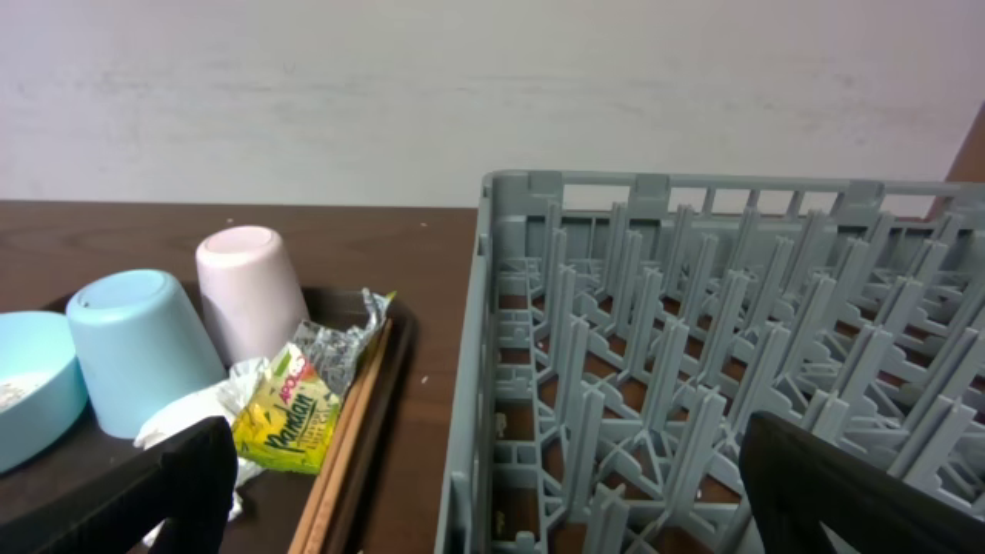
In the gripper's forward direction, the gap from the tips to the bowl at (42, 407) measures 146 millimeters.
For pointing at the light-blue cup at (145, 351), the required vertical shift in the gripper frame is down.
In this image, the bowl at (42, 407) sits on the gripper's left.
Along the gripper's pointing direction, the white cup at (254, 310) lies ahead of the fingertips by 223 millimeters.
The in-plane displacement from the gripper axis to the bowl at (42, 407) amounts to 249 millimeters left and 110 millimeters down.
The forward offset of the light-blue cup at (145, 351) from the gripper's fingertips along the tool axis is 163 millimeters.
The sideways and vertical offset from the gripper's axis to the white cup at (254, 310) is 159 millimeters left and 90 millimeters down.
